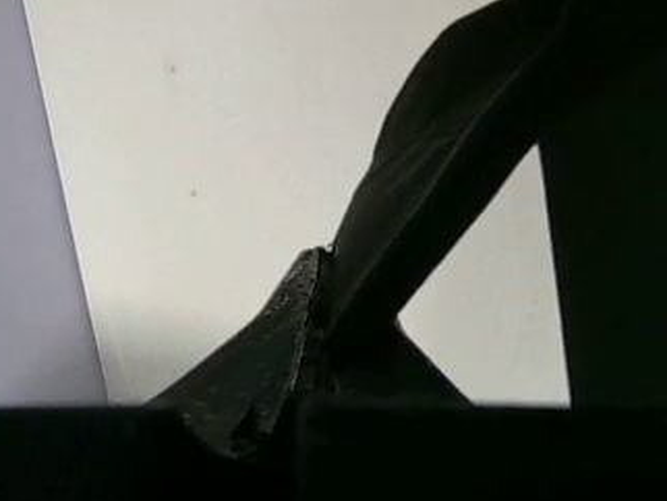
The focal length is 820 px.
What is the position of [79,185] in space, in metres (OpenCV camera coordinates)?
(-0.187, -0.049, 0.608)

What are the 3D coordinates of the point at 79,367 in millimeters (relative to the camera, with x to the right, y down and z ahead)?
(-200, 92, 663)

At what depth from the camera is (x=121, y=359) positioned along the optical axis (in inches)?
25.45

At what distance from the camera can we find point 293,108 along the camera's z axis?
0.461 metres

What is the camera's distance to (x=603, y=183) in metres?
0.359

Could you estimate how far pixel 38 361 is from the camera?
635 millimetres

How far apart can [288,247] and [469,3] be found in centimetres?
19.1

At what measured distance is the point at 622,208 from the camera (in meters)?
0.357

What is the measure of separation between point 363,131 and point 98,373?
1.164ft

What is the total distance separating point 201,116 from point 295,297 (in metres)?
0.403

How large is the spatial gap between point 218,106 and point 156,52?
0.060m

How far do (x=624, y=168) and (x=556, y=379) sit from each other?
119 mm

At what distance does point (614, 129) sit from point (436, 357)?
16.8cm

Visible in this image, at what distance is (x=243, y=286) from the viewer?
0.534 m

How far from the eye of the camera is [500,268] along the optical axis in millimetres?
410

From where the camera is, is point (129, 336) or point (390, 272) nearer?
point (390, 272)

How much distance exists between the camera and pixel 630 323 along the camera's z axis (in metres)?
0.374

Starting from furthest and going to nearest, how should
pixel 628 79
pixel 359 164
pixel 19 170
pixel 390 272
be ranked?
pixel 19 170
pixel 359 164
pixel 628 79
pixel 390 272

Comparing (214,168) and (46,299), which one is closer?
(214,168)

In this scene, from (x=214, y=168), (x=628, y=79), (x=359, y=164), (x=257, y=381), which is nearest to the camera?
(x=257, y=381)

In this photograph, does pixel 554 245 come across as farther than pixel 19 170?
No

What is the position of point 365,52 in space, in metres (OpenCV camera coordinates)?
(0.017, -0.103, 0.419)

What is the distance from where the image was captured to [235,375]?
92mm
